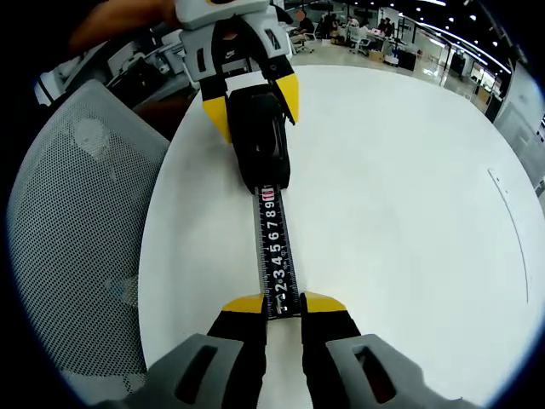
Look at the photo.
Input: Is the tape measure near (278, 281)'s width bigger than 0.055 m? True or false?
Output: False
